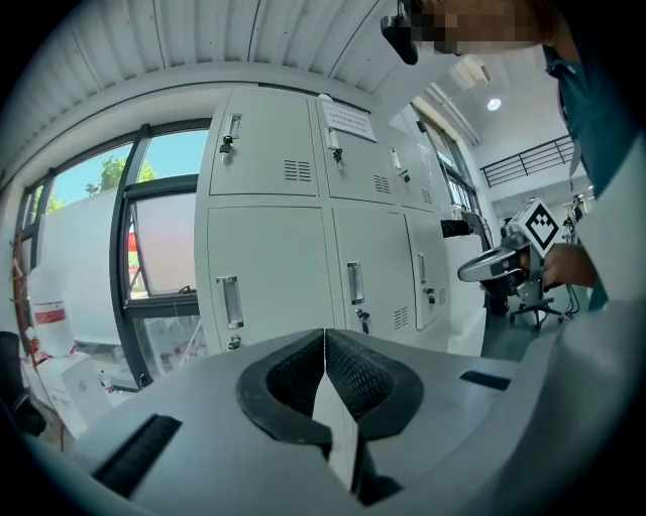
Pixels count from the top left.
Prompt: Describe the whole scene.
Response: A wide-angle view from a gripper with dark, textured fingers shows a bank of pale metal lockers beside dark-framed windows. On the right, a person in a teal top has a hand near a device with a black-and-white square marker. Behind them is a bright room with a high white ceiling and a railing.

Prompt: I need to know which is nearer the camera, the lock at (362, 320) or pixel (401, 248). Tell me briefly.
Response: The lock at (362, 320).

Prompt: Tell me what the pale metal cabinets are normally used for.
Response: Storing belongings securely

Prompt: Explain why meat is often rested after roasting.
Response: Resting lets the juices settle so that less is lost when the meat is cut.

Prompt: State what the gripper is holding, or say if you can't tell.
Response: A thin, flat, whitish piece, apparently

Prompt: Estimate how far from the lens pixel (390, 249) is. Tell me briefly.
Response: Roughly 18.1 inches from the viewpoint.

